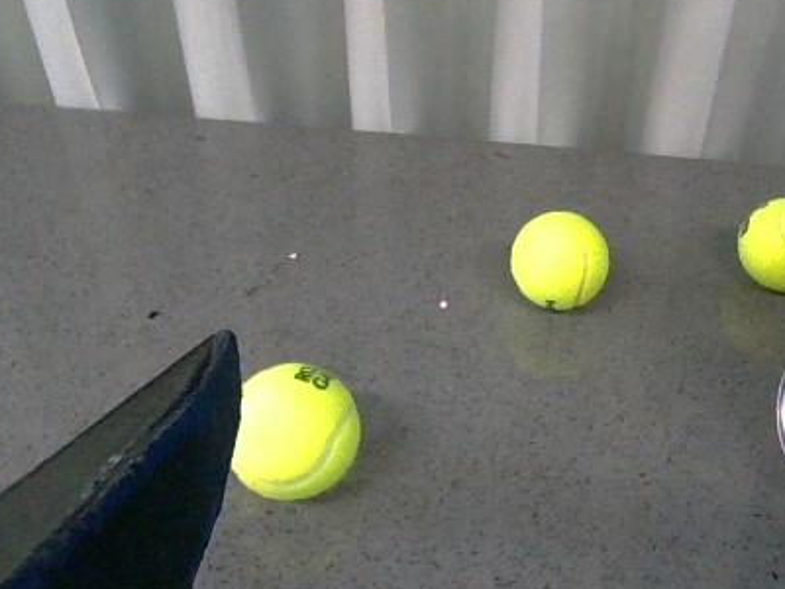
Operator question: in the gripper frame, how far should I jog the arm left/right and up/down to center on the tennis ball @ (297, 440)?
left by 3.8 in and down by 8.6 in
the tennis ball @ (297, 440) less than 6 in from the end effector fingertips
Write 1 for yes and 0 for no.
0
